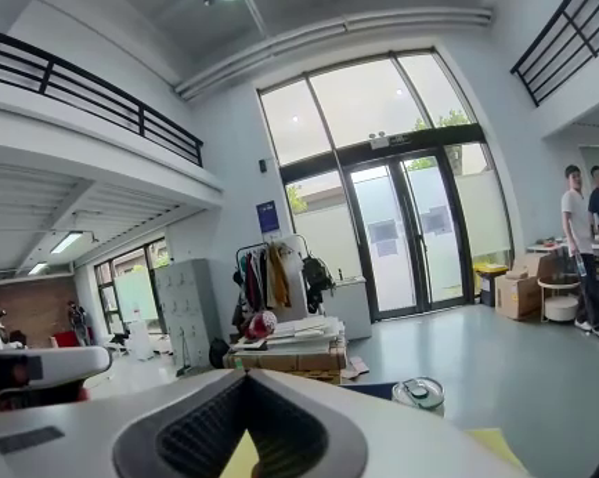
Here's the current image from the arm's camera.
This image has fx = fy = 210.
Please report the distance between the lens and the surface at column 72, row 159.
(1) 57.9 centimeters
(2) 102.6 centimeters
2
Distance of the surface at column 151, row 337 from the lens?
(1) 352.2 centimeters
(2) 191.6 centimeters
1
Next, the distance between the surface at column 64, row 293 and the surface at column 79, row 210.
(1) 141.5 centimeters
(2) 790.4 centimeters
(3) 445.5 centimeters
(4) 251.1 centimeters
3
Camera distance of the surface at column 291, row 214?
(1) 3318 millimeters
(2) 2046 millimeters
1
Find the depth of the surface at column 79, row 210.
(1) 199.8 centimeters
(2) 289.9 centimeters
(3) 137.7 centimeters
1
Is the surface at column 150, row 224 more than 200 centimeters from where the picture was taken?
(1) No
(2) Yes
2
